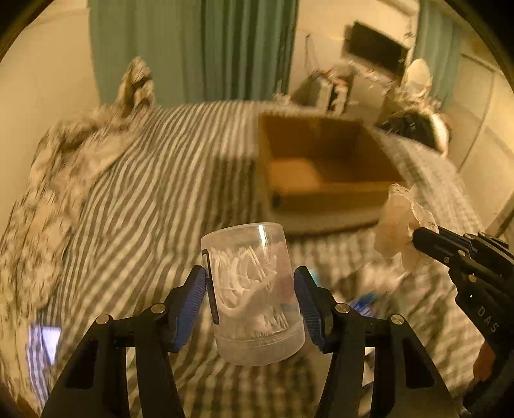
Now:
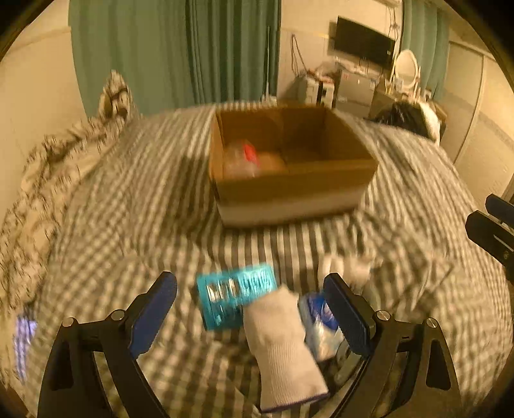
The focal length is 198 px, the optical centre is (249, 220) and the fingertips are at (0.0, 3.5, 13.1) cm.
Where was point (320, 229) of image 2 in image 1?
[356, 240]
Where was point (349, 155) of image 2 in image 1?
[379, 171]
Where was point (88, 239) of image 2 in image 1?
[114, 240]
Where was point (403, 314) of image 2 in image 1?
[422, 317]
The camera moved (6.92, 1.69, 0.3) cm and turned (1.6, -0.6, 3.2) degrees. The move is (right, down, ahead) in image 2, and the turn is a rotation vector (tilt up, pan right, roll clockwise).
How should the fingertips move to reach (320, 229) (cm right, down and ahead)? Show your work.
In image 1: (356, 240)
Lens distortion: too large to triangulate
Depth by eye ≈ 28.1 cm
Right of the camera ≈ 10.6 cm
Down from the camera ≈ 1.4 cm
From the fingertips = (right, down, depth) − fingertips = (10.6, 1.4, 28.1) − (0.0, 3.5, 13.1) = (10.6, -2.1, 15.0) cm
Would closing now pinch that exact spot? no
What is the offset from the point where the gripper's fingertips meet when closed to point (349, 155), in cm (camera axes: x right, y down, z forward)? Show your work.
In image 1: (379, 171)
Lens distortion: too large to triangulate
Depth by eye ≈ 28.8 cm
Right of the camera ≈ 16.7 cm
Down from the camera ≈ -10.8 cm
From the fingertips = (right, down, depth) − fingertips = (16.7, -10.8, 28.8) − (0.0, 3.5, 13.1) = (16.7, -14.3, 15.7) cm
Would closing now pinch that exact spot? no
